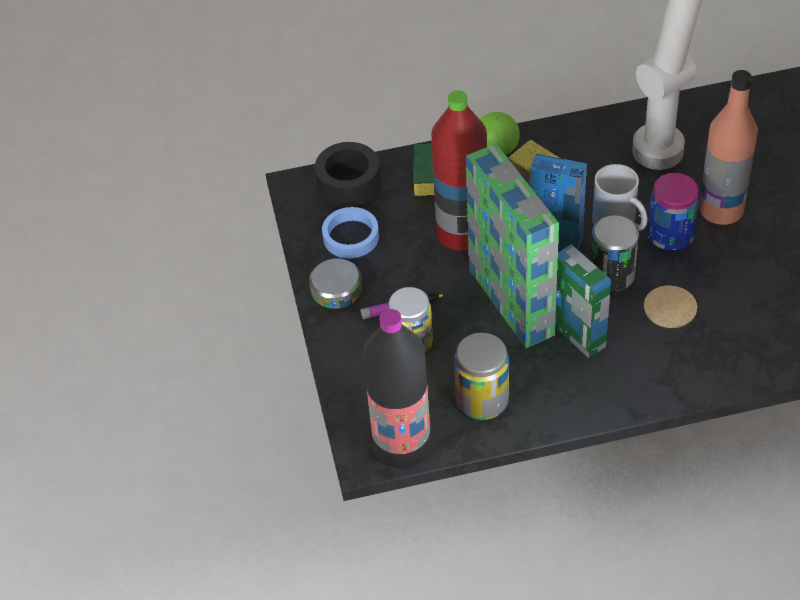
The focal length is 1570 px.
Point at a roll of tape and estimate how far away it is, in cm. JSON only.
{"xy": [348, 188], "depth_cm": 267.7}
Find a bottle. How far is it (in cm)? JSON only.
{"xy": [729, 156], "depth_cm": 251.8}
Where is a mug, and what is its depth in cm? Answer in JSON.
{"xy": [617, 194], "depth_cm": 256.5}
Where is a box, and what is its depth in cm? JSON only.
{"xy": [582, 301], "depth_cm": 239.7}
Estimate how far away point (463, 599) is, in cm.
294.7
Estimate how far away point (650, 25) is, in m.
3.933
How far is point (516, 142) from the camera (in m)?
2.738
